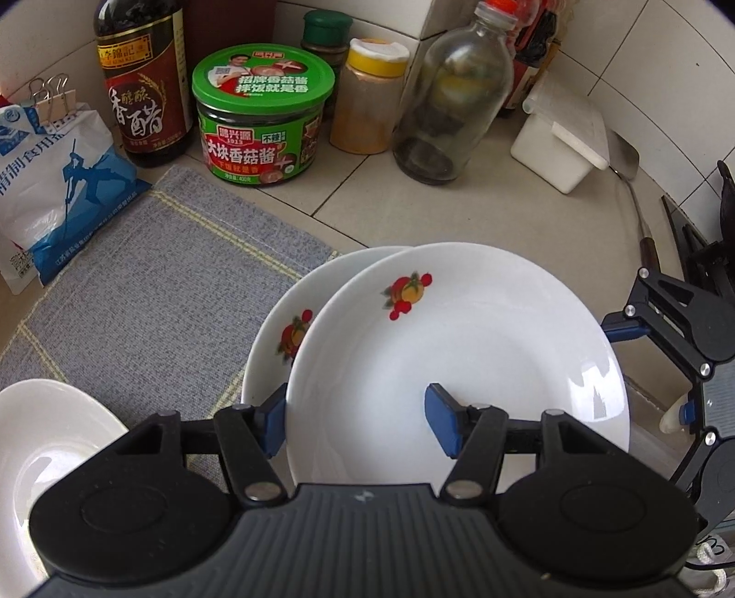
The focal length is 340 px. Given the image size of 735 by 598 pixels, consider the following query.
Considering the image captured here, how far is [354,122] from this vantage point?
256 millimetres

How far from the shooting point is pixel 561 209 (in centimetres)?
32.2

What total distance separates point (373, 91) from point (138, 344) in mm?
244

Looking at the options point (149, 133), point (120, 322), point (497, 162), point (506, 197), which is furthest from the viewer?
point (497, 162)

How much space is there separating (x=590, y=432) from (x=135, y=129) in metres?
0.315

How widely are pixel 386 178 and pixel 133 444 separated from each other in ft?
0.863

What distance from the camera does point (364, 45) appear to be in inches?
8.05

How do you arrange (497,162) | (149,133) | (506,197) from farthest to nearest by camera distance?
1. (497,162)
2. (506,197)
3. (149,133)

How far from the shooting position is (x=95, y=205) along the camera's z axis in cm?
17.4

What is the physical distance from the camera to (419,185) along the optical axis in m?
0.279

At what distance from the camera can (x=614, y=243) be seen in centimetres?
32.7

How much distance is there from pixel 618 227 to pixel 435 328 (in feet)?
1.189

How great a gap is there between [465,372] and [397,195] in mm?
162

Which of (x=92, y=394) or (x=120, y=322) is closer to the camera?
(x=92, y=394)

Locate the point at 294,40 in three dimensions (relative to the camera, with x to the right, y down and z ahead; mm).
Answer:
(-67, -257, 248)

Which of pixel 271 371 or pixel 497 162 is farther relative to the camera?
pixel 497 162

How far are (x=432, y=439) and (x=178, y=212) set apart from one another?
222 mm

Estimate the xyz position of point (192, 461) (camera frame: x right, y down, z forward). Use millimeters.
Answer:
(-90, 80, 152)

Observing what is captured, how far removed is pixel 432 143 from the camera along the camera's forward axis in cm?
24.5

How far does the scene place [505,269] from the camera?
0.173 meters

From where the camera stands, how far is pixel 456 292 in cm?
17.6

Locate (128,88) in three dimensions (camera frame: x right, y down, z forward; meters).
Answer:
(-0.164, -0.154, 0.158)

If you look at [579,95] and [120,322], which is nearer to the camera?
[120,322]
